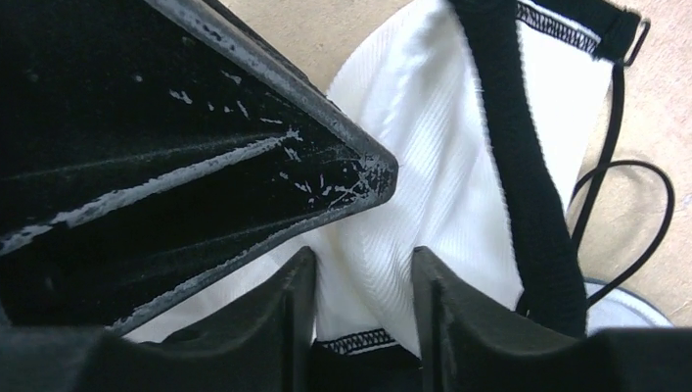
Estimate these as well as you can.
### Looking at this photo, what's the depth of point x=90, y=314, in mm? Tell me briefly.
The depth of point x=90, y=314 is 73 mm.

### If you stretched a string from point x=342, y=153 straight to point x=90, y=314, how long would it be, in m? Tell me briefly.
Point x=342, y=153 and point x=90, y=314 sit about 0.054 m from each other.

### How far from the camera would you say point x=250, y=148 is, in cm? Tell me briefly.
Point x=250, y=148 appears at a camera distance of 7.8 cm.

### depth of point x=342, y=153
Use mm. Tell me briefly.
From where the picture was taken, point x=342, y=153 is about 90 mm away.

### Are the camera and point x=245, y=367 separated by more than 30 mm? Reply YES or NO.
YES

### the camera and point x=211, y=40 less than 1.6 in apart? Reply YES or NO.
NO

